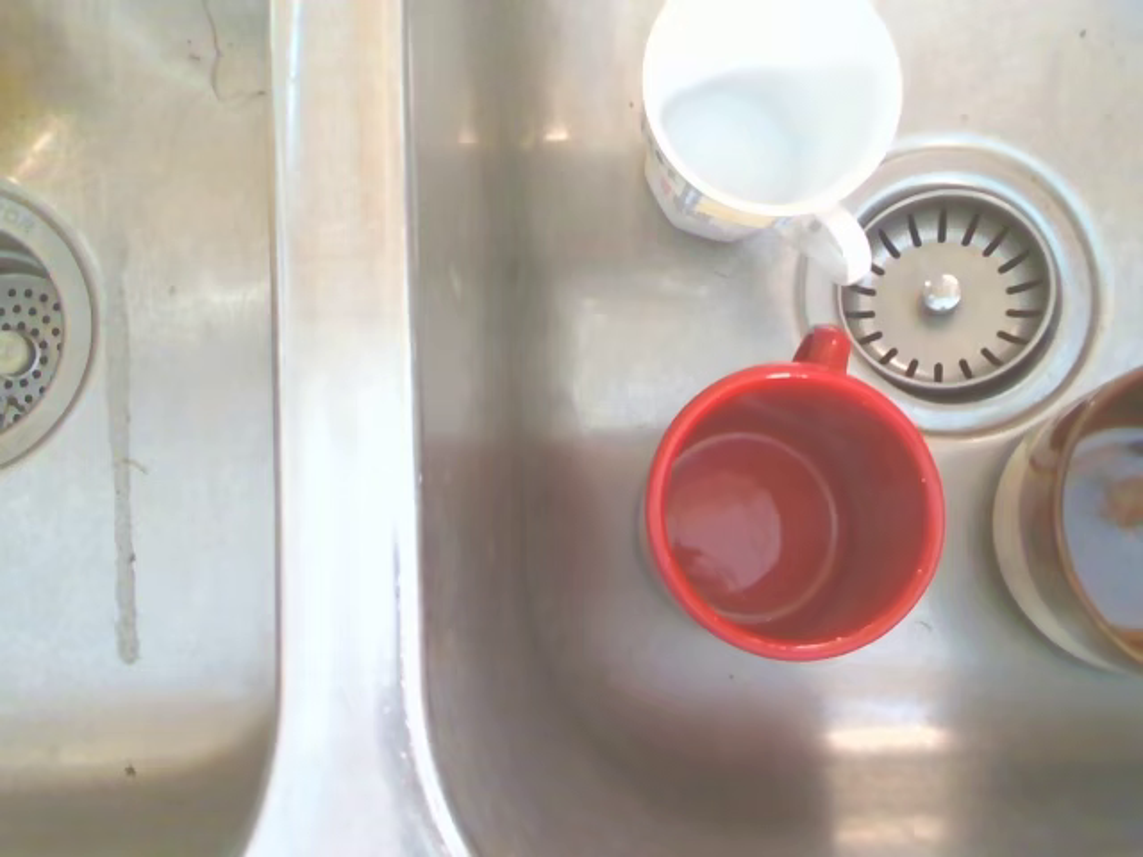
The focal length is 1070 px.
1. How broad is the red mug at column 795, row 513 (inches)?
Approximately 3.7 inches.
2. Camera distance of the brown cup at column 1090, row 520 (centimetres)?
Approximately 42.1 centimetres.
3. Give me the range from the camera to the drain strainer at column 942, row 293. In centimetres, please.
Approximately 43.3 centimetres.
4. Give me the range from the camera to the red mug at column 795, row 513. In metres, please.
Approximately 0.422 metres.
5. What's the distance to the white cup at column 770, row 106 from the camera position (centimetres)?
Approximately 41.3 centimetres.
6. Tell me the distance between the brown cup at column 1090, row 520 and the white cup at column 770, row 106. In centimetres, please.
Approximately 20.3 centimetres.
